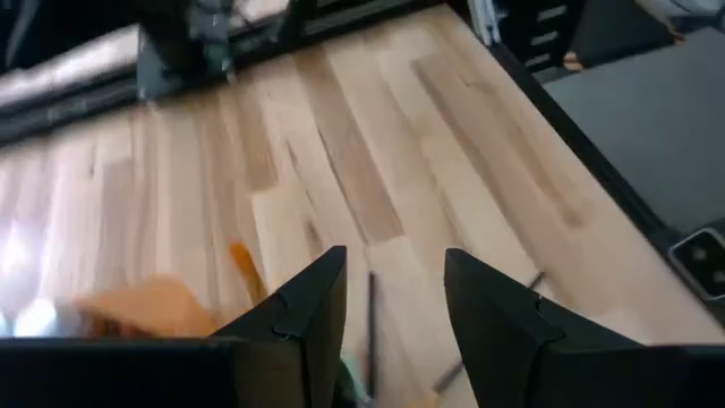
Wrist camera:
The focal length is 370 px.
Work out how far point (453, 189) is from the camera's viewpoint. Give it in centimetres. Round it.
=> 36
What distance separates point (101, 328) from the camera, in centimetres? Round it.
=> 26
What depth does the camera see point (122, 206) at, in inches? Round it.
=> 16
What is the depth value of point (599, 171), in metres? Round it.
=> 0.34
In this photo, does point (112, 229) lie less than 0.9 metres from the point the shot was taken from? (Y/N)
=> Y.
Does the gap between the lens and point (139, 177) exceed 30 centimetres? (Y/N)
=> Y.
